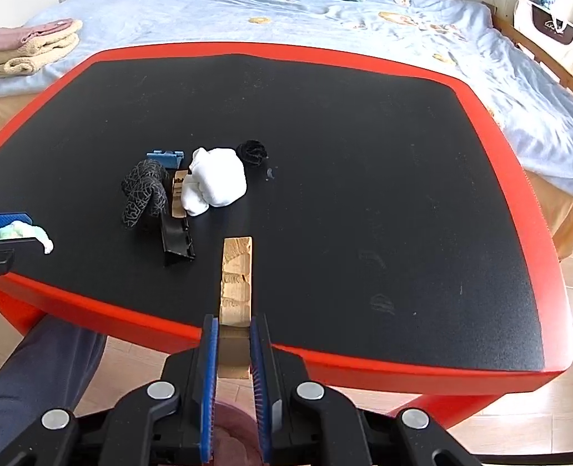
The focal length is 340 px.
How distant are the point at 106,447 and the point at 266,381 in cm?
4.4

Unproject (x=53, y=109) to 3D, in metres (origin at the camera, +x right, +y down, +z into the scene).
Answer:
(-0.341, -0.191, 0.400)

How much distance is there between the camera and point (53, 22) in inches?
26.13

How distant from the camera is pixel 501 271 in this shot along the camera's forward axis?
0.826 feet

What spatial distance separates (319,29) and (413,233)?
77.5 centimetres

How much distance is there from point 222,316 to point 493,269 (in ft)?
0.788

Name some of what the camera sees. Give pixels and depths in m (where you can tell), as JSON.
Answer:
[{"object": "tan wooden strip", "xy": [237, 282], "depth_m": 0.133}, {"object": "blue block", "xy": [165, 157]}, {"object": "white wad", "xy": [217, 179], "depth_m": 0.252}, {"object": "black patterned cloth", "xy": [142, 196], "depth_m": 0.237}, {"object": "black table", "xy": [370, 160], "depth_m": 0.332}, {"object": "black block", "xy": [176, 240], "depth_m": 0.244}]

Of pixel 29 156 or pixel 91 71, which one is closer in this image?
pixel 29 156

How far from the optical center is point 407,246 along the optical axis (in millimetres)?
264

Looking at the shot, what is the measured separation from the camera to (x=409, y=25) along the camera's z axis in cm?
96.4

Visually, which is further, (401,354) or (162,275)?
(162,275)

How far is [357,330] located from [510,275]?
15.5 cm

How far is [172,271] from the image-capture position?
237mm

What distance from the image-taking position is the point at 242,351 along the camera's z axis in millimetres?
118

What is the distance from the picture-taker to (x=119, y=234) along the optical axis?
0.257 metres

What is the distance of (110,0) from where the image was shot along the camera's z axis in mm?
930

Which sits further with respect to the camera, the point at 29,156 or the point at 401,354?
the point at 29,156

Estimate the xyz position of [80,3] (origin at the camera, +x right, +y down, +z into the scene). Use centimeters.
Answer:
(-72.7, -89.0, 89.6)
